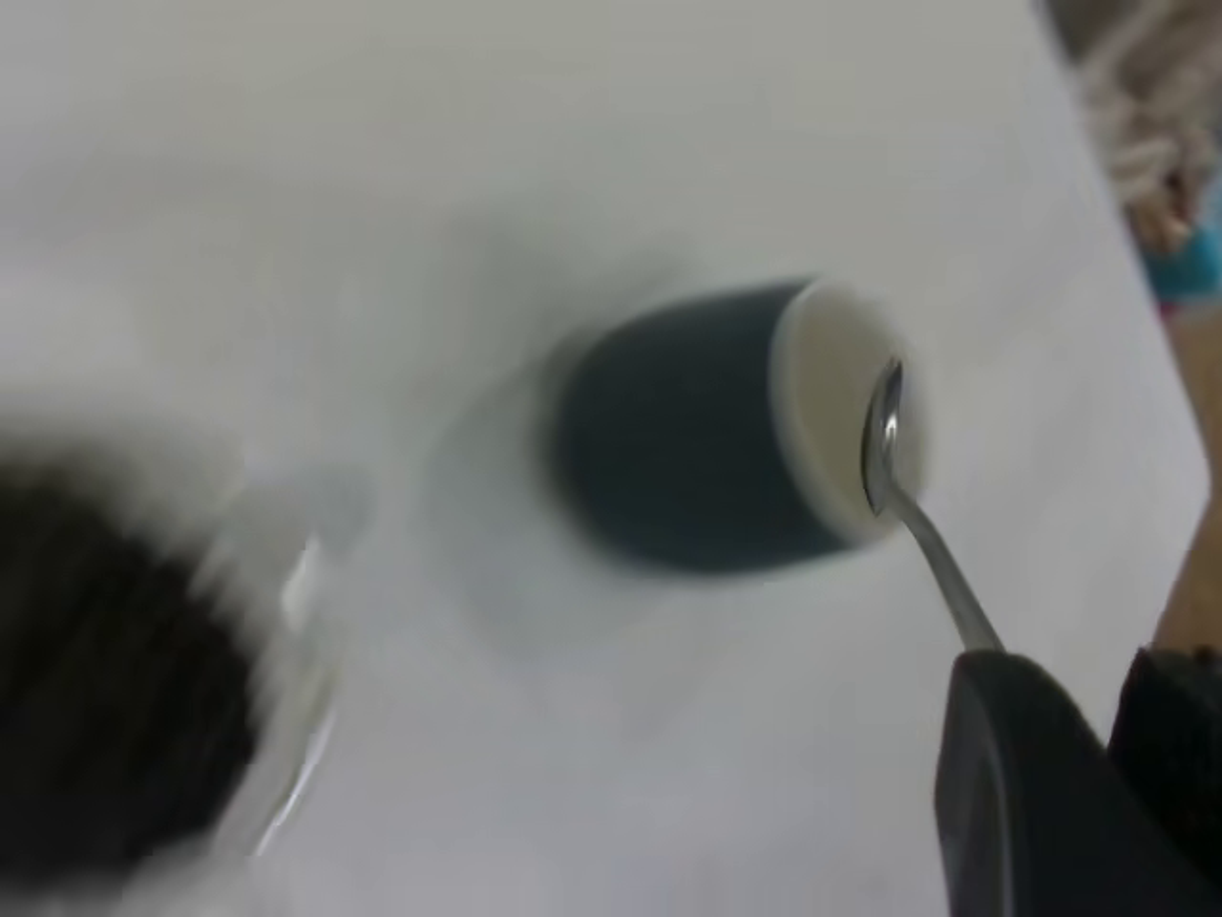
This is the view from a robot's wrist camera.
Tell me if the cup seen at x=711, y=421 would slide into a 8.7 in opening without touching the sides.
yes
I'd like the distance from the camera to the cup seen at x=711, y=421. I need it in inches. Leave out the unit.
13
